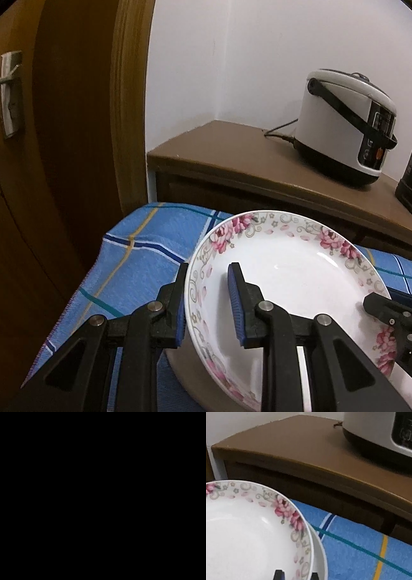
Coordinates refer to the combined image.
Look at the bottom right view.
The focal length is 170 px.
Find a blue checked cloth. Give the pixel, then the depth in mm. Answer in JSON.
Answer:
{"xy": [410, 574], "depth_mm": 160}

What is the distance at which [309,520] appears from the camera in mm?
218

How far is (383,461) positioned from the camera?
0.27 meters

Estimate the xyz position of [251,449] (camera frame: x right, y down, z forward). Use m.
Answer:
(-0.103, -0.090, 0.295)

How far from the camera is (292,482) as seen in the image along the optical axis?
0.28 metres

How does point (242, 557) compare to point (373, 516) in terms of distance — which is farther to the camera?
point (373, 516)

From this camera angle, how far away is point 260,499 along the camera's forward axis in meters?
0.18

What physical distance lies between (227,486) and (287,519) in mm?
82

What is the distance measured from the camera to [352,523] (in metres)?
0.22

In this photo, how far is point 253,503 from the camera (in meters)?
0.18

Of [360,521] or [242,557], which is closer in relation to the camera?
[242,557]

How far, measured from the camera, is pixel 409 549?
19.2 cm

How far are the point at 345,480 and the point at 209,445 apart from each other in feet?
0.95

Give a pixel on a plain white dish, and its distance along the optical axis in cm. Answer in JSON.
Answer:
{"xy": [320, 557], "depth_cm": 16.6}

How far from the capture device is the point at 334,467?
24.7cm

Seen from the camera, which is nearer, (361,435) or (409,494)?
(409,494)

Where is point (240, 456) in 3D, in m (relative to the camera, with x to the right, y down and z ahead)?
(-0.128, -0.080, 0.302)

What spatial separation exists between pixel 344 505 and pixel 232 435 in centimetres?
30.9

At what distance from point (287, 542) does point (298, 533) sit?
1.4cm
